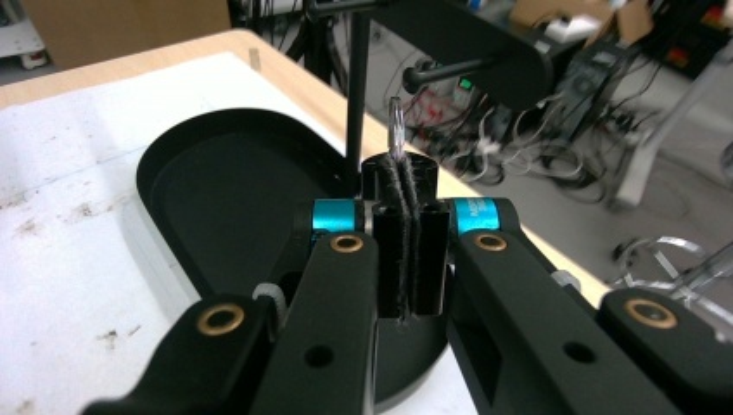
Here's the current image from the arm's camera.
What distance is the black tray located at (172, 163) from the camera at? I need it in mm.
approximately 336 mm

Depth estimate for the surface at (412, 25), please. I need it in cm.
approximately 18.2 cm

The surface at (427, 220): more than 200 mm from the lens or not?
no

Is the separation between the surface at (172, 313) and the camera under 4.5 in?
no

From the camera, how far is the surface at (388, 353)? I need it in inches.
approximately 9.5 in

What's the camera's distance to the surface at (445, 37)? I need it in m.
approximately 0.170 m

